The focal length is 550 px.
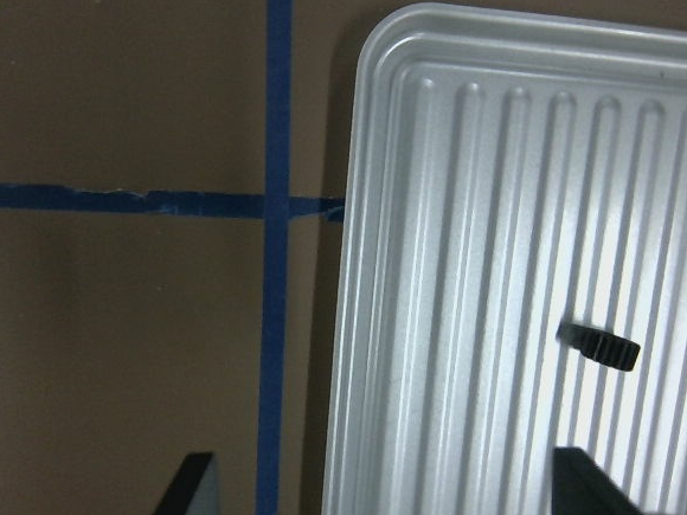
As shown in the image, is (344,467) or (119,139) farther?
(344,467)

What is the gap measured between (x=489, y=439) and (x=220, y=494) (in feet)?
0.401

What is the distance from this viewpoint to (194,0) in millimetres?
214

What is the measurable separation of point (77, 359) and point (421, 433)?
150 mm

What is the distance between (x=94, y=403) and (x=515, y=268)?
0.619ft

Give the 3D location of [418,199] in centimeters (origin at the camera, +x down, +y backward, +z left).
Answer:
(-2.4, -23.1, -3.1)

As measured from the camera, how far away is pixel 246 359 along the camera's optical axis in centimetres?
23.4

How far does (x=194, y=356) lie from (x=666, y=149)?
0.221m

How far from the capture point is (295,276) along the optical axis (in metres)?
0.232

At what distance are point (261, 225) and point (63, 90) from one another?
0.302 feet

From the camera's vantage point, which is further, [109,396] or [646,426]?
[646,426]

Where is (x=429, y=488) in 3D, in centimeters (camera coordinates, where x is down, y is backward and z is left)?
(10.4, -24.8, -3.9)

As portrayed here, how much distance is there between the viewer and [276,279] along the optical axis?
9.09 inches

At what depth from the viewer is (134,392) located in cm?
23.2

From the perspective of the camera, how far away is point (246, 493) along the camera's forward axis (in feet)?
0.794

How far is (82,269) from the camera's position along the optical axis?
0.223 metres

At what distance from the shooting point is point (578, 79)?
23.1 centimetres

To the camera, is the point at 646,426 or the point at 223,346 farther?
the point at 646,426

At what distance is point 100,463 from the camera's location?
0.234m

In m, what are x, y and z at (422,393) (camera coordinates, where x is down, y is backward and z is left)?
(0.060, -0.242, -0.035)

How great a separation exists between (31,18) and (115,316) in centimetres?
12.0
